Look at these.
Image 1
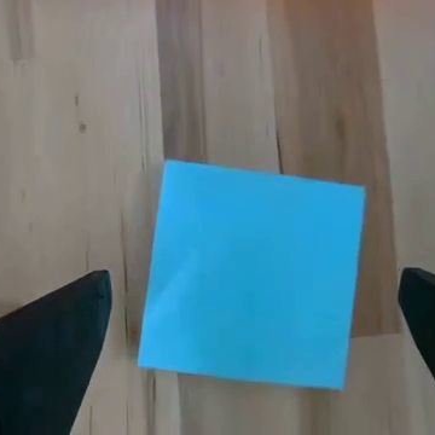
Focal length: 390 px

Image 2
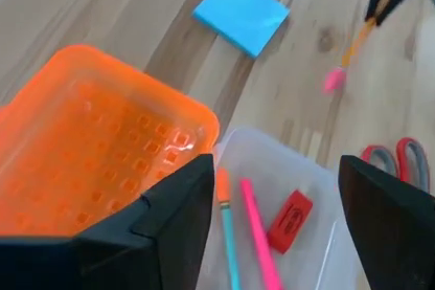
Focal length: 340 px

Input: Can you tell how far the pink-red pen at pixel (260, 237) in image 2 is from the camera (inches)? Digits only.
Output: 10.5
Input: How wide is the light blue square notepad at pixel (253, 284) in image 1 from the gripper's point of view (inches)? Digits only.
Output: 2.9
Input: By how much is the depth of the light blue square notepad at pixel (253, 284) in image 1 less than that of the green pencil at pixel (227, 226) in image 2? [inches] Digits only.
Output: 5.1
